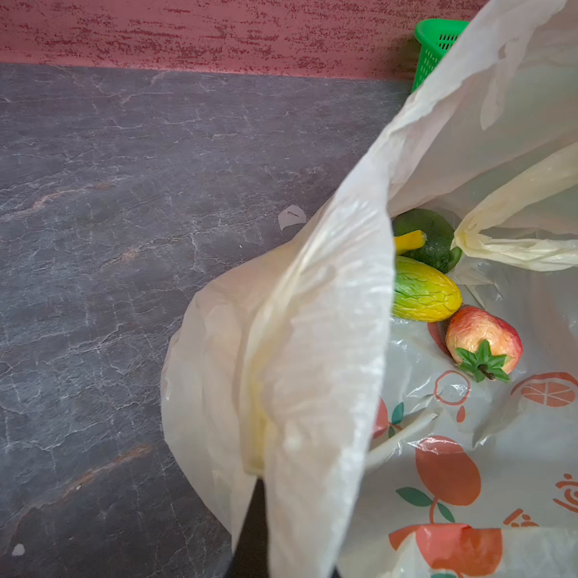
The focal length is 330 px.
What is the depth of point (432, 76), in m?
0.09
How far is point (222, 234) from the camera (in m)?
0.34
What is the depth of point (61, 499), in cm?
20.6
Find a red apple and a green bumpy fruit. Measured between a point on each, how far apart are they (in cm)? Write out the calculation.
Red apple: at (481, 340), depth ~ 25.9 cm
Green bumpy fruit: at (426, 294), depth ~ 28.1 cm
Difference in the image plane ~ 4.8 cm
Depth difference = 28.1 - 25.9 = 2.2 cm
Straight-line distance = sqrt(difference in the image plane**2 + depth difference**2) = sqrt(4.8**2 + 2.2**2) = 5.3 cm
